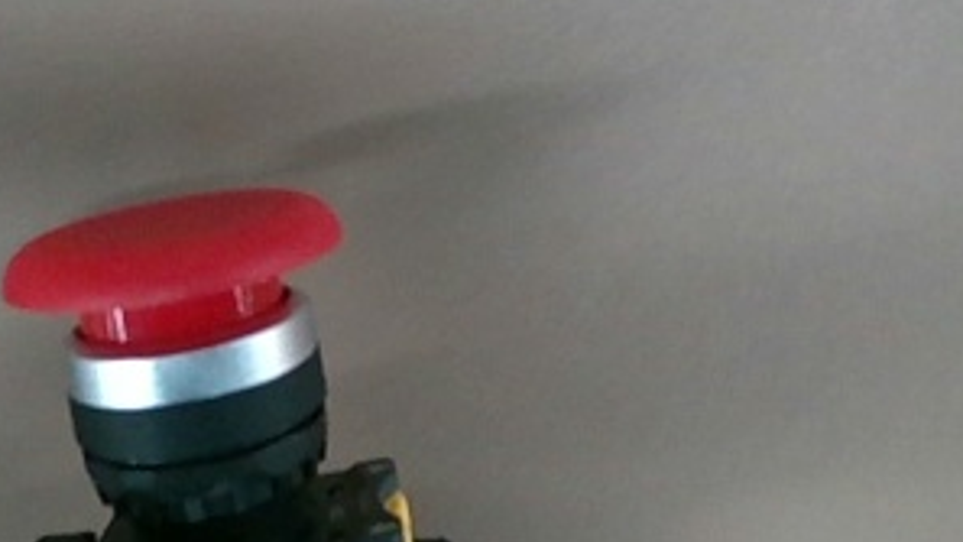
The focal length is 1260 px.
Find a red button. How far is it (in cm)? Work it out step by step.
Location: (183, 271)
Edge pixels: (16, 306), (337, 242)
Apparent size = sqrt((337 - 16)^2 + (306 - 242)^2) = 327 px
Actual size: about 3.8 cm
Depth = focal length * actual size / apparent size = 1260 * 3.8 / 327 = 14.6 cm
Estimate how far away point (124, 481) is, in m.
0.14
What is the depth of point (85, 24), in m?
0.19
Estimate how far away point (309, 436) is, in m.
0.15
